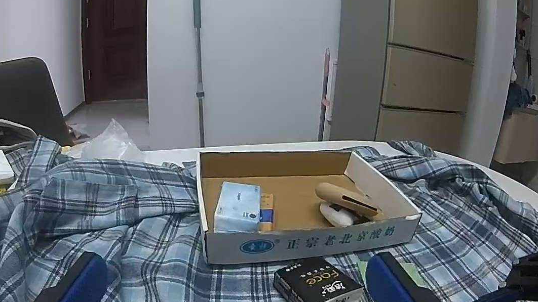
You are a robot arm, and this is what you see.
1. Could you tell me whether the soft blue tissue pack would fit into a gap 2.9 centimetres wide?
No
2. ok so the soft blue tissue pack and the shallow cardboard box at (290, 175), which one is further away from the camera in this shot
The shallow cardboard box
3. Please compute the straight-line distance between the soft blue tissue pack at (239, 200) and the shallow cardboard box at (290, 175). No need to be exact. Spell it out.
Seventeen centimetres
